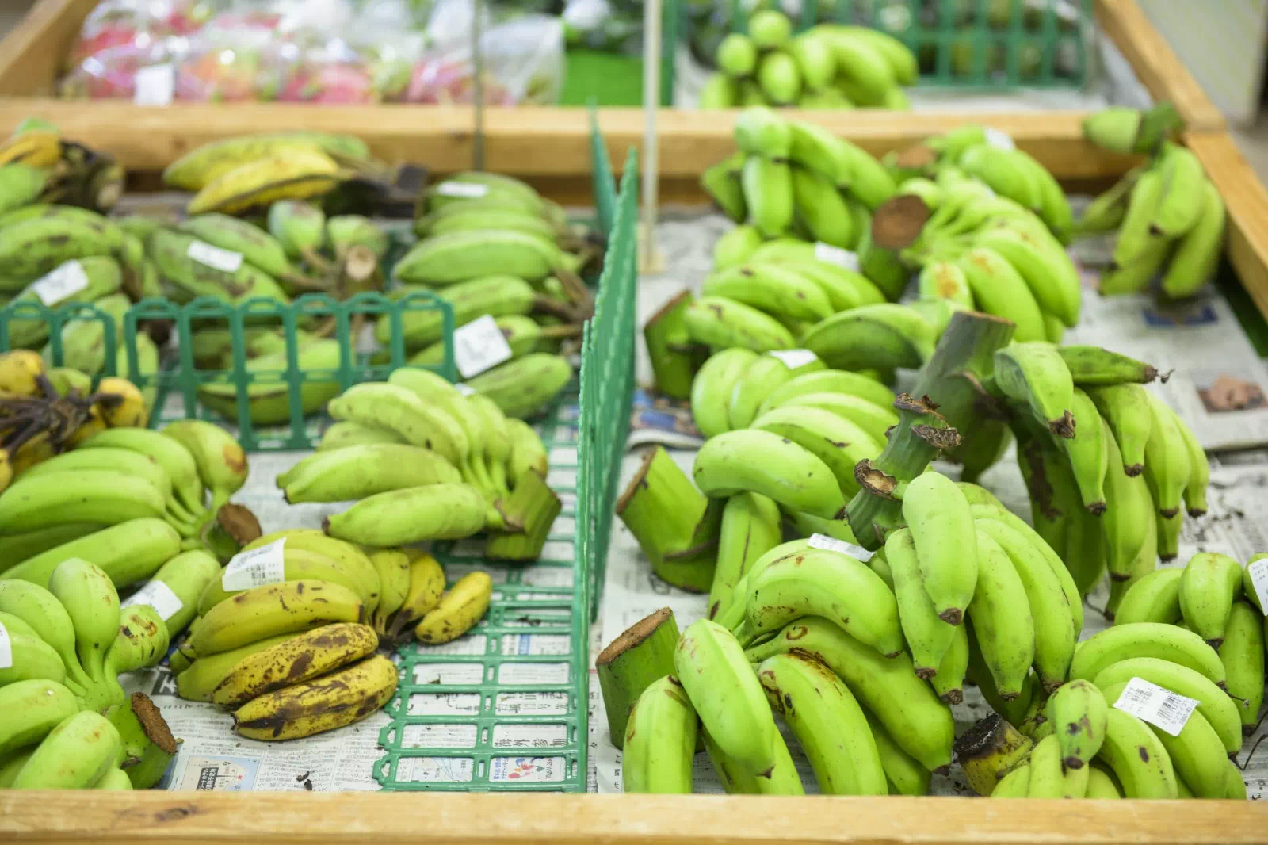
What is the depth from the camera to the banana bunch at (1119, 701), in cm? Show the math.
Opposite edges: (955, 742), (1241, 742)
Real size across the line of sight ≈ 30.1 cm
Apparent size = 1241 - 955 = 286 px
Focal length ≈ 1290 px
Depth = focal length · real size / apparent size = 1290 · 30.1 / 286 = 135.8 cm
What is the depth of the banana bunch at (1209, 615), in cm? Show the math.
Opposite edges: (1121, 598), (1260, 712)
Real size across the line of sight ≈ 21.5 cm
Apparent size = √((1260 - 1121)² + (712 - 598)²) = 180 px
Depth = focal length · real size / apparent size = 1290 · 21.5 / 180 = 154.1 cm
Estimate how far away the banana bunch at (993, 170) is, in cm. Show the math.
Opposite edges: (884, 158), (1074, 221)
Real size across the line of sight ≈ 40.2 cm
Apparent size = √((1074 - 884)² + (221 - 158)²) = 200 px
Depth = focal length · real size / apparent size = 1290 · 40.2 / 200 = 259.3 cm
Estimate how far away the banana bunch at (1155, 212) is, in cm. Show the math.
Opposite edges: (1169, 141), (1169, 299)
Real size across the line of sight ≈ 30.6 cm
Apparent size = 299 - 141 = 158 px
Depth = focal length · real size / apparent size = 1290 · 30.6 / 158 = 249.8 cm
